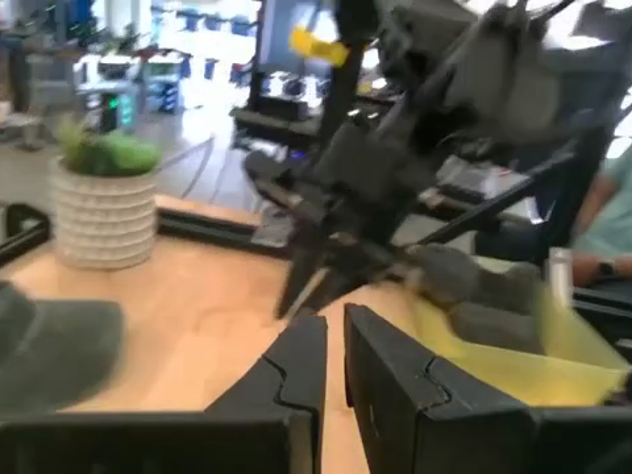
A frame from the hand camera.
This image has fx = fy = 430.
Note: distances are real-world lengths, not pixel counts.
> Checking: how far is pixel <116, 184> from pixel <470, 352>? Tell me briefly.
About 44.0cm.
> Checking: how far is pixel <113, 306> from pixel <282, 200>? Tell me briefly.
About 22.9cm.
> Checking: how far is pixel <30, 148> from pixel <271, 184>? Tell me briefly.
About 432.6cm.
